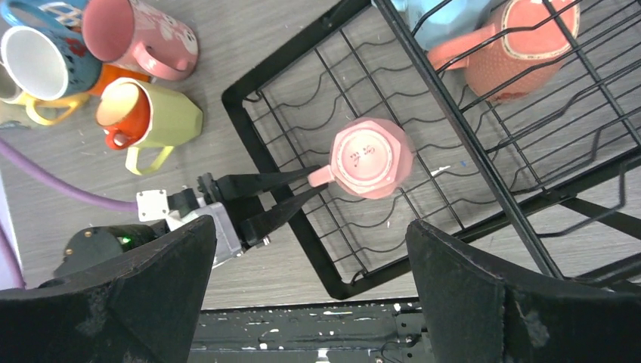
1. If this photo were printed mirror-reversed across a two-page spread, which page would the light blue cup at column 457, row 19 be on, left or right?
left
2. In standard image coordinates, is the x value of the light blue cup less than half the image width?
no
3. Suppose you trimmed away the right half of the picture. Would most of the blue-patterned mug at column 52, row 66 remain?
yes
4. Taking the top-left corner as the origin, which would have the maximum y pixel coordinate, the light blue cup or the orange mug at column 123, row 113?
the orange mug
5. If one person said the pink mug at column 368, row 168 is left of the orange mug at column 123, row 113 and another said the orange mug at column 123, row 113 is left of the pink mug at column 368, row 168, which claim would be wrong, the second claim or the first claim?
the first claim
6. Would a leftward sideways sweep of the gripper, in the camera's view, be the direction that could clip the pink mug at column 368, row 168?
no
